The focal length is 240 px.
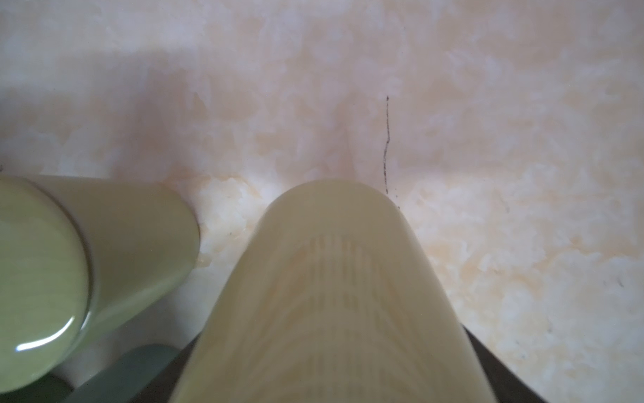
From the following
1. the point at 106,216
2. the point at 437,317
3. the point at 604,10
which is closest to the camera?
the point at 106,216

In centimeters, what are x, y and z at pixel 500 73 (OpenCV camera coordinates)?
(13.2, -8.8, 17.1)

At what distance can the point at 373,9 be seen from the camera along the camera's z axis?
0.172 meters

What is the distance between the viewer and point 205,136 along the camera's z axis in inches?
6.96

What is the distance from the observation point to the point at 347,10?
0.173m

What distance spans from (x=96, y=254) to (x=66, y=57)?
172 millimetres

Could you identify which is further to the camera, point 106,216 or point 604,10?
point 604,10

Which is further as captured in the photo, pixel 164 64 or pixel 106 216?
pixel 164 64

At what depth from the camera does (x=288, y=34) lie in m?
0.174

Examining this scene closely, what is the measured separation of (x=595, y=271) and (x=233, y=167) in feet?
0.913

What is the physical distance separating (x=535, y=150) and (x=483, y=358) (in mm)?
170

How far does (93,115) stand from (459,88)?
270 mm

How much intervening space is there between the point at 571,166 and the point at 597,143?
25mm

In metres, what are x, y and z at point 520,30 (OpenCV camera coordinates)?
(0.147, -0.118, 0.170)

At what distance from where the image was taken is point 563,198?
171 mm

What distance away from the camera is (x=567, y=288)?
172 millimetres

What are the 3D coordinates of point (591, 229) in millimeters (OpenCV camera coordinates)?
(201, 19, 171)

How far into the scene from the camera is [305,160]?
6.90 inches

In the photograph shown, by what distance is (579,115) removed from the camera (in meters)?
0.170

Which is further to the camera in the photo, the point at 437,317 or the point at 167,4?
the point at 167,4

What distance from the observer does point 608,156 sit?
0.557 ft

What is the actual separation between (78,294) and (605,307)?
31.7cm

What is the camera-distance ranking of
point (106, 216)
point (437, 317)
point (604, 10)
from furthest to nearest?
point (604, 10) > point (437, 317) > point (106, 216)
